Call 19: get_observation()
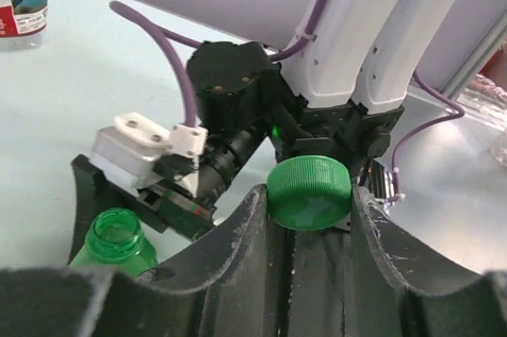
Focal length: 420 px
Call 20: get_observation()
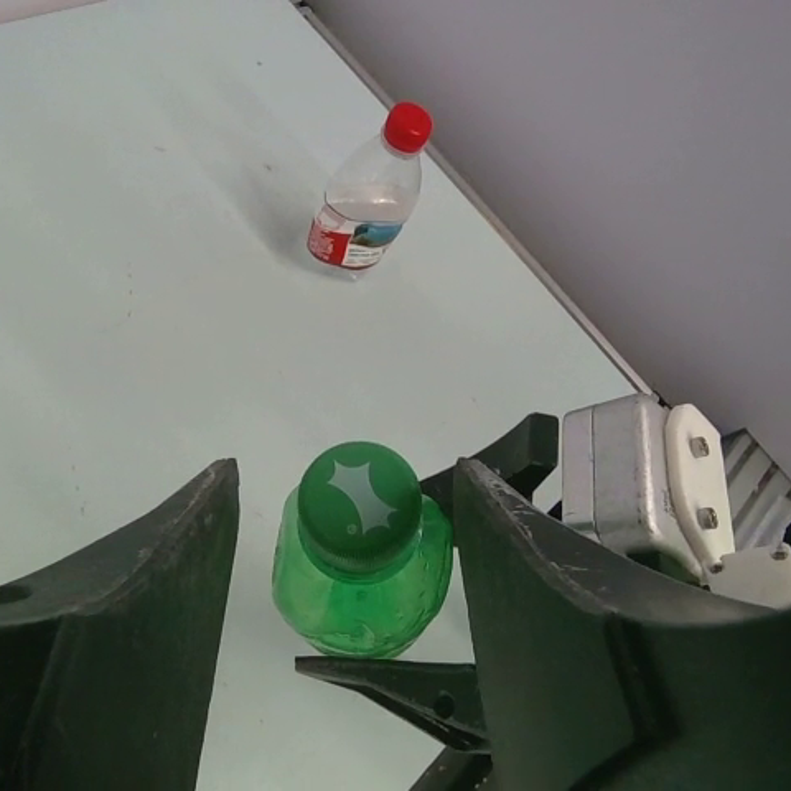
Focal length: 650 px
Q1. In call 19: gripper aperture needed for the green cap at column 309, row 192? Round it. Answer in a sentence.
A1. Side to side, the width of the green cap at column 309, row 192 is about 0.03 metres.

